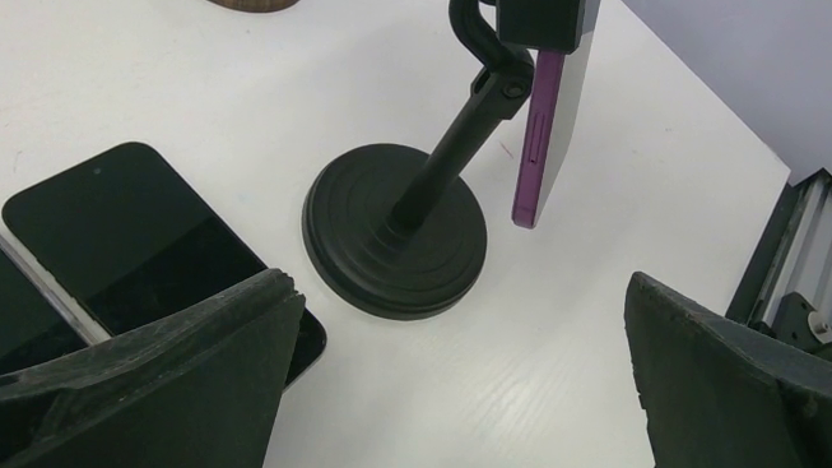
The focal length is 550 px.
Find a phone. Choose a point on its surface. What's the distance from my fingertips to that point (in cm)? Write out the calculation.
Where the fingertips would meet: pixel (458, 280), depth ≈ 14.9 cm
Phone: pixel (114, 222), depth ≈ 26.1 cm
Ahead = object depth − fingertip depth = 26.1 − 14.9 = 11.2 cm
Right of the fingertips ≈ -16.8 cm
Down from the fingertips ≈ -1.5 cm
Straight-line distance = √(ahead² + right² + down²) = √(11.2² + (-16.8)² + (-1.5)²) = 20.2 cm
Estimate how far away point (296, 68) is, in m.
0.36
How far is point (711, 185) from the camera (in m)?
0.52
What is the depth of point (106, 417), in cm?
7.4
